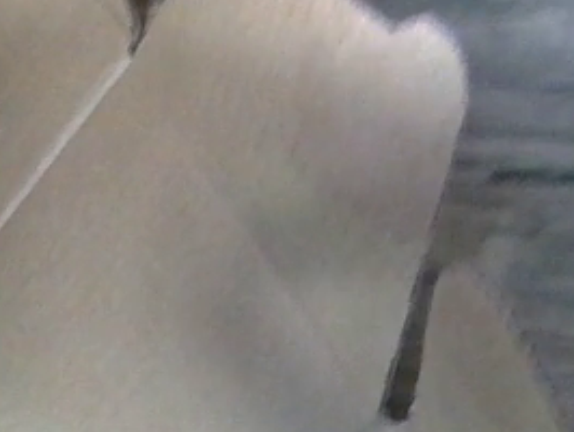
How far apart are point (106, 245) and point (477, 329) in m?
0.07

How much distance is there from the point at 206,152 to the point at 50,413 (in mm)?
61

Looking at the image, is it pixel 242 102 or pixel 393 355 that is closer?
pixel 393 355

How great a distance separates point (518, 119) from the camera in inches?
4.90

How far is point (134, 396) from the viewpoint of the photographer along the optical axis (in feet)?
0.50

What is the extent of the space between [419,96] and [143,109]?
56 millimetres

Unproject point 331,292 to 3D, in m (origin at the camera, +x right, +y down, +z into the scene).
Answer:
(0.007, 0.012, 0.134)

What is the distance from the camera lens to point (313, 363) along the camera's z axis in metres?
0.13

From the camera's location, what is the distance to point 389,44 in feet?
0.44

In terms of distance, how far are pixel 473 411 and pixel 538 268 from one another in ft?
0.07

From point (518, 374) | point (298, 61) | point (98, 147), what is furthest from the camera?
point (98, 147)

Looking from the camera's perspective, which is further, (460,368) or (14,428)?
(14,428)

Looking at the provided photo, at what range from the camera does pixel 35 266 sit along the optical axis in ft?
0.56

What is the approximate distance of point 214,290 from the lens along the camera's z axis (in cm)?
14.6

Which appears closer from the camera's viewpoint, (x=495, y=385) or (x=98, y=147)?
(x=495, y=385)

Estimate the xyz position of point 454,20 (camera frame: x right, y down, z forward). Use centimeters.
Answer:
(2.6, -3.0, 13.3)

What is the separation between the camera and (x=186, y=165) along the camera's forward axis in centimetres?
15.3

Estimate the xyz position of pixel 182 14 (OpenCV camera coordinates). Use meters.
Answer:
(-0.020, -0.038, 0.159)

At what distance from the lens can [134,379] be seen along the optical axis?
15.2 centimetres

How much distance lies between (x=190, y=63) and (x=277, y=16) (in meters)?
0.02

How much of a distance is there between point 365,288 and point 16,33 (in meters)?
0.10

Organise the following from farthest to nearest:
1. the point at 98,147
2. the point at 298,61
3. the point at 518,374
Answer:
the point at 98,147, the point at 298,61, the point at 518,374

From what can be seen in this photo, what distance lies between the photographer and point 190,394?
0.14m
